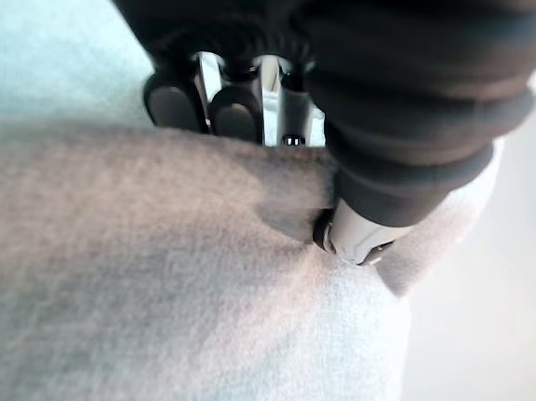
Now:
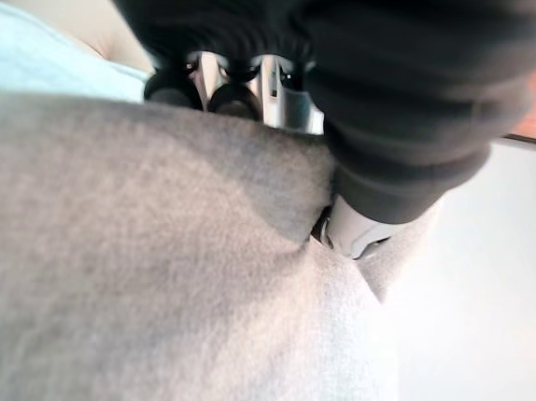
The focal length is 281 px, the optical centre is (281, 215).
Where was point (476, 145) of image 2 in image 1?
on the gripper
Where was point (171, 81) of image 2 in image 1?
on the gripper
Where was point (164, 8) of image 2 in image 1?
on the gripper
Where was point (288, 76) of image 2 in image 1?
on the gripper
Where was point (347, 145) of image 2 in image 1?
on the gripper
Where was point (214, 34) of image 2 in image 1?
on the gripper
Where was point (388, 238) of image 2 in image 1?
on the gripper
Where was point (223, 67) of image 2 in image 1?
on the gripper
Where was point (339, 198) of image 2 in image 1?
on the gripper
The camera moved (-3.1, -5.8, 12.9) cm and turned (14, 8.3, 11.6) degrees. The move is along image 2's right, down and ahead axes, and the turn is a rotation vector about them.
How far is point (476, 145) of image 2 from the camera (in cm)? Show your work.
In image 1: it moves with the camera, so can't triangulate
Estimated depth ≈ 6.1 cm
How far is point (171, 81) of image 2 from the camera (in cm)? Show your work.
In image 1: it moves with the camera, so can't triangulate
Estimated depth ≈ 9.2 cm
